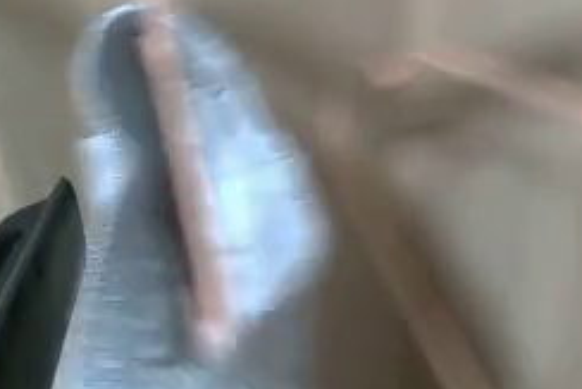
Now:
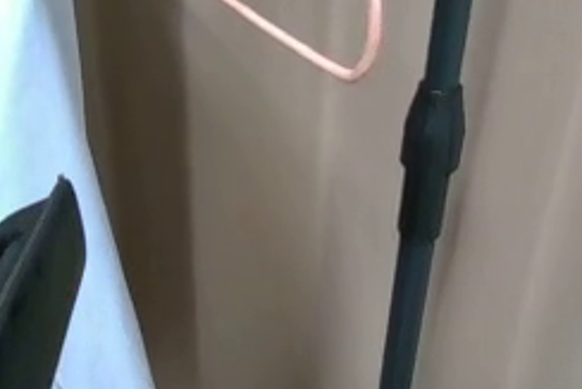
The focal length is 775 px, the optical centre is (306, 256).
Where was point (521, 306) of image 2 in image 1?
out of view
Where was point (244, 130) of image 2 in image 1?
out of view
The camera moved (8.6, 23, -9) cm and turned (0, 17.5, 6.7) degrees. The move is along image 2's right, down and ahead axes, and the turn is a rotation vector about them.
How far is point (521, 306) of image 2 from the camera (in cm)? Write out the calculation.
Same point in image 1: out of view, so can't triangulate
Estimated depth ≈ 74.6 cm
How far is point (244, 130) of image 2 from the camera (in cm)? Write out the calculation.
Same point in image 1: out of view, so can't triangulate
Estimated depth ≈ 66.1 cm
